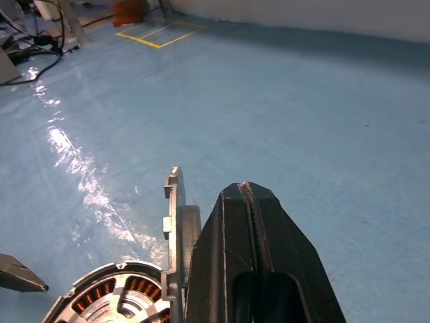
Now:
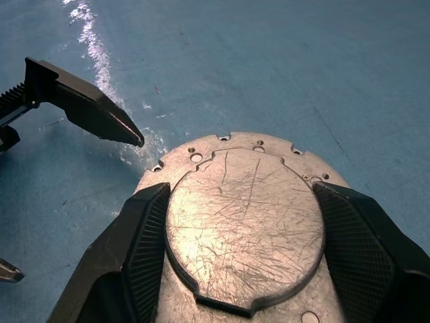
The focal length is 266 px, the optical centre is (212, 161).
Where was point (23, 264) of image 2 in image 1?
out of view
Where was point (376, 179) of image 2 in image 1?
hidden
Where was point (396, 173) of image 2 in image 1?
hidden
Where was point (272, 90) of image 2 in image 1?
hidden
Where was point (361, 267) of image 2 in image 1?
on the gripper
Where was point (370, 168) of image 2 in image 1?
hidden
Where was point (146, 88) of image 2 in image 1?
[69, 224]
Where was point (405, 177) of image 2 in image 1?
hidden
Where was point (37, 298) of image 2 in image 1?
out of view
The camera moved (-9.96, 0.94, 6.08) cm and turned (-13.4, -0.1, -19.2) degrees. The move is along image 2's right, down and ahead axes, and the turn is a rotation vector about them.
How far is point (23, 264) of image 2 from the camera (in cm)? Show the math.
Match in image 1: out of view, so can't triangulate
Depth by eye ≈ 13.4 cm
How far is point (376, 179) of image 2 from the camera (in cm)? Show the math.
Match in image 1: hidden, so can't triangulate
Depth by eye ≈ 17.2 cm
